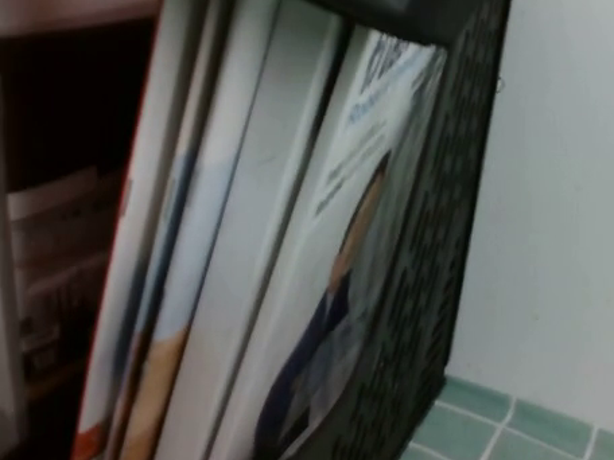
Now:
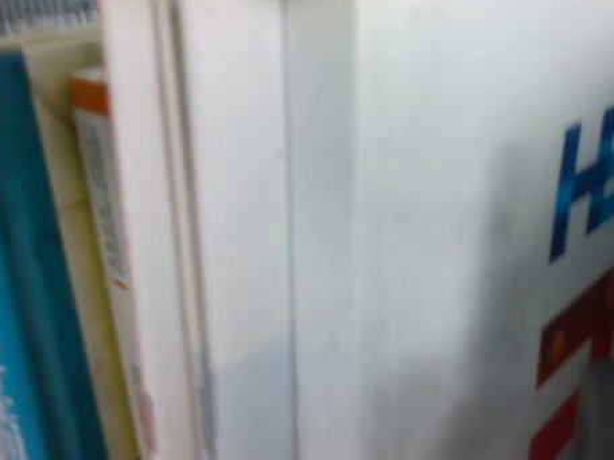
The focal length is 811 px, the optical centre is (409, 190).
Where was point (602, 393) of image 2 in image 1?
on the gripper
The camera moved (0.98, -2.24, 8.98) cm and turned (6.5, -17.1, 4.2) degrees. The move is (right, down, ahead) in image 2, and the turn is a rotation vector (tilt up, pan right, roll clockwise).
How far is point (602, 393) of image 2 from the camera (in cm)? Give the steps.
Match in image 1: it moves with the camera, so can't triangulate
Depth ~ 10.0 cm
